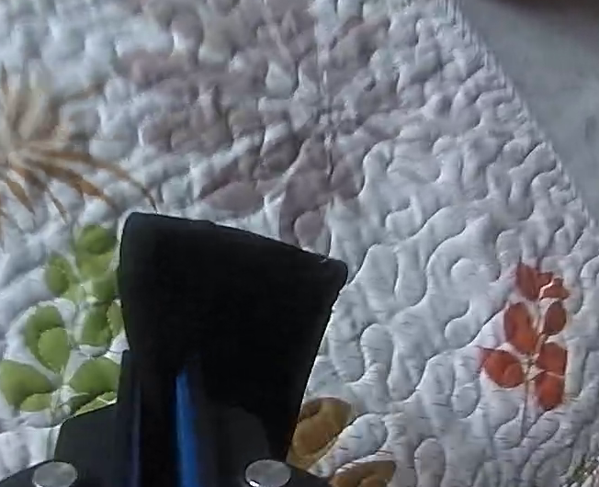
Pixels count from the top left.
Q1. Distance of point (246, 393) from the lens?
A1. about 130 millimeters

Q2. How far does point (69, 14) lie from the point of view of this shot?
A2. about 278 millimeters

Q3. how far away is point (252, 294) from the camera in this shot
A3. about 133 millimeters

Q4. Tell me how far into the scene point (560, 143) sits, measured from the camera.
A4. about 352 millimeters

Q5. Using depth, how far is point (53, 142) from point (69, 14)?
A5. about 84 millimeters

